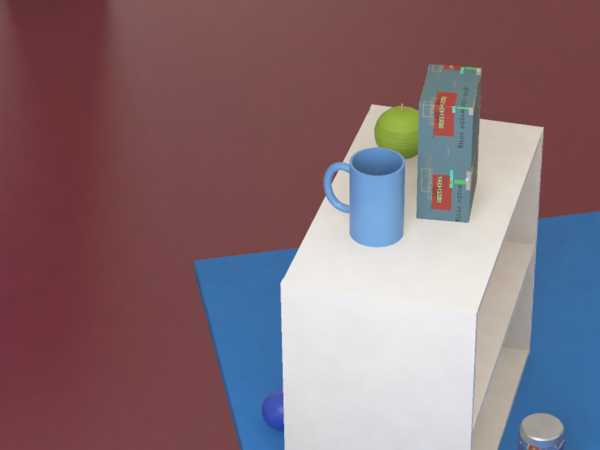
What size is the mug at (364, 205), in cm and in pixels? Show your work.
Actual span: about 11.4 cm
Edges: (364, 149), (364, 244)
Span in the image = 244 - 149 = 95 px
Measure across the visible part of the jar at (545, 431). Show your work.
Actual span: about 5.5 cm
Edges: (519, 431), (562, 431)
Span in the image = 562 - 519 = 43 px
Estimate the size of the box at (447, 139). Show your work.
Actual span: about 18.7 cm
Edges: (444, 220), (451, 66)
Span in the image = sqrt((451 - 444)^2 + (220 - 66)^2) = 154 px
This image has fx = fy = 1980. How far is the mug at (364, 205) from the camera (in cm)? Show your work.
Depth = focal length * actual span / span in the image = 1980 * 11.4 / 95 = 237.6 cm
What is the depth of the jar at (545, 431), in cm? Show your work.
Depth = focal length * actual span / span in the image = 1980 * 5.5 / 43 = 253.3 cm
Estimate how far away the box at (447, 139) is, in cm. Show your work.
Depth = focal length * actual span / span in the image = 1980 * 18.7 / 154 = 240.4 cm
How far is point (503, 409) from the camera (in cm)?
269.4
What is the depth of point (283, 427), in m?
2.651
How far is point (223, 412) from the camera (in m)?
4.076
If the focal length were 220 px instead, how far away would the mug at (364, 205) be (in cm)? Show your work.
Depth = focal length * actual span / span in the image = 220 * 11.4 / 95 = 26.4 cm
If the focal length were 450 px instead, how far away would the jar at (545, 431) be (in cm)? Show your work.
Depth = focal length * actual span / span in the image = 450 * 5.5 / 43 = 57.6 cm
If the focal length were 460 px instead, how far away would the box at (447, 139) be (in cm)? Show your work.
Depth = focal length * actual span / span in the image = 460 * 18.7 / 154 = 55.9 cm
